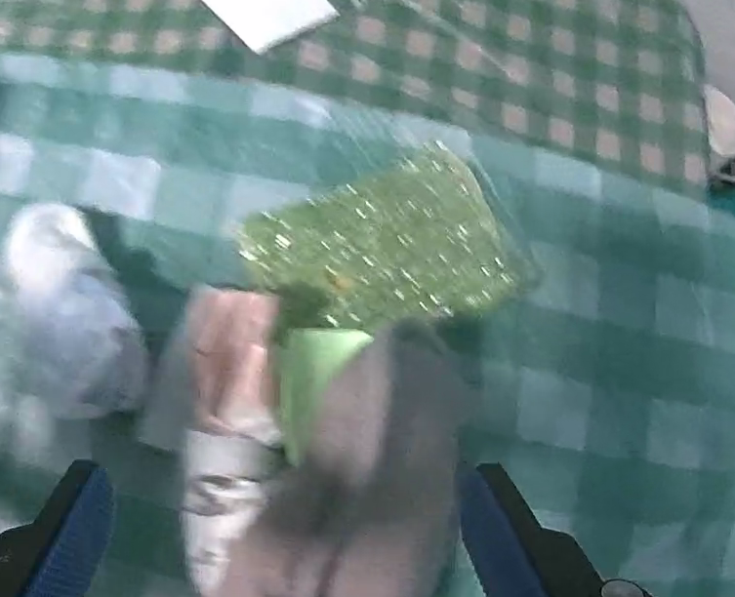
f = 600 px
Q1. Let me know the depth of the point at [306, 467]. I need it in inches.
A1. 5.9 inches

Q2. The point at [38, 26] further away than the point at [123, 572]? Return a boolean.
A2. true

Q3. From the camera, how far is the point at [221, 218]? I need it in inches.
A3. 10.0 inches

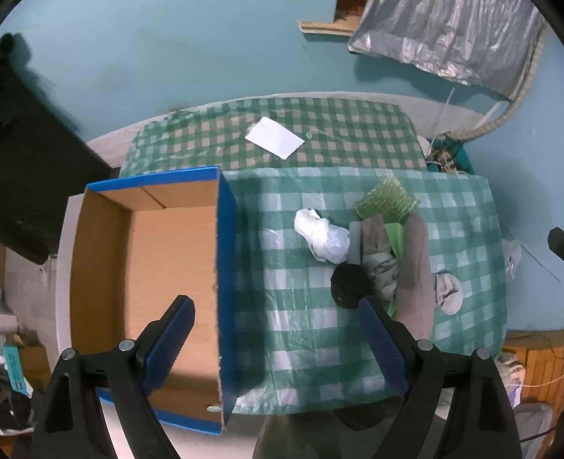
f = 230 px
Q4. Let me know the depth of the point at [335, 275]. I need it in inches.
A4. 11.4 inches

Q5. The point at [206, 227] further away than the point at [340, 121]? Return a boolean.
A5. false

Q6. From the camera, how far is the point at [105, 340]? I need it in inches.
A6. 10.0 inches

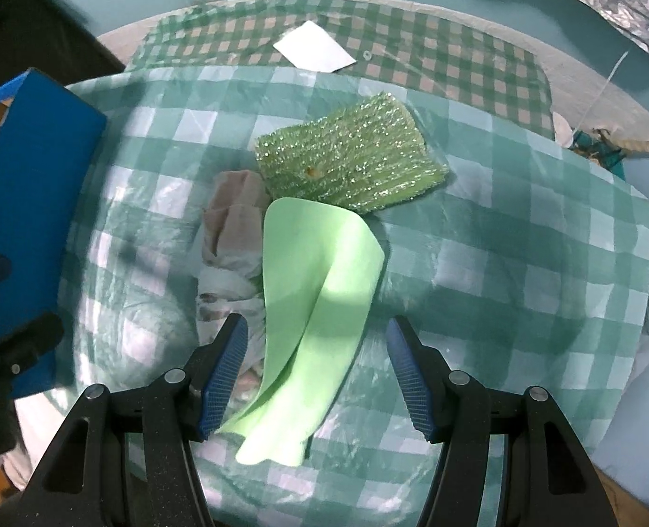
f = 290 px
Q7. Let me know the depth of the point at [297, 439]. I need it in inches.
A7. 6.4 inches

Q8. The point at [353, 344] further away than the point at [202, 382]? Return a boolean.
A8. true

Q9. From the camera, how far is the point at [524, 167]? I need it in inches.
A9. 6.5 inches

